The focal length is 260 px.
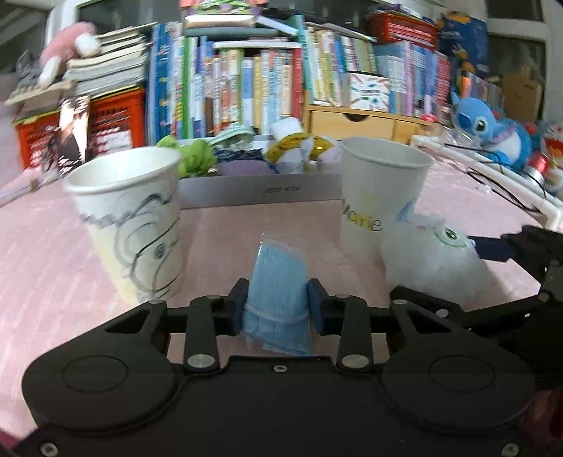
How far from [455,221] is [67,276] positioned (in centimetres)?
42.0

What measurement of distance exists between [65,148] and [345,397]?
596mm

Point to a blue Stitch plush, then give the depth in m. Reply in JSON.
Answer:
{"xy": [493, 130], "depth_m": 0.502}

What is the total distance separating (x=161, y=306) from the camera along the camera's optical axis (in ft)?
0.280

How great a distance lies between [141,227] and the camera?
127 mm

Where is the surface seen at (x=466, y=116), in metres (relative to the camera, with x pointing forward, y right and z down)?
(0.524, 0.492, -0.277)

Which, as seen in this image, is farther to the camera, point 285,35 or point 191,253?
point 285,35

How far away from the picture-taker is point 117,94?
0.423m

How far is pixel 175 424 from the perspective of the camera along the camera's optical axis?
38 millimetres

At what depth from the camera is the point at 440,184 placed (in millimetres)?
396

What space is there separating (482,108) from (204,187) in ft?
2.349

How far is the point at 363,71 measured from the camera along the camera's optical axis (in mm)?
563

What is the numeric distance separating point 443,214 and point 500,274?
12.4 centimetres

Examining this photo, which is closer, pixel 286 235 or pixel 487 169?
pixel 286 235

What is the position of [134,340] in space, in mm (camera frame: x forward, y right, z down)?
(62, -42, 34)

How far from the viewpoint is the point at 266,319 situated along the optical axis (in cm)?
11.4

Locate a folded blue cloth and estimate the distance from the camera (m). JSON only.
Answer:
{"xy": [278, 281], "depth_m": 0.139}

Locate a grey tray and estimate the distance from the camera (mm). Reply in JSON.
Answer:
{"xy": [260, 192], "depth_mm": 280}

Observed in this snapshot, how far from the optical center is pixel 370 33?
64.2 cm

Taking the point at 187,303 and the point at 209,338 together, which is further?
the point at 187,303
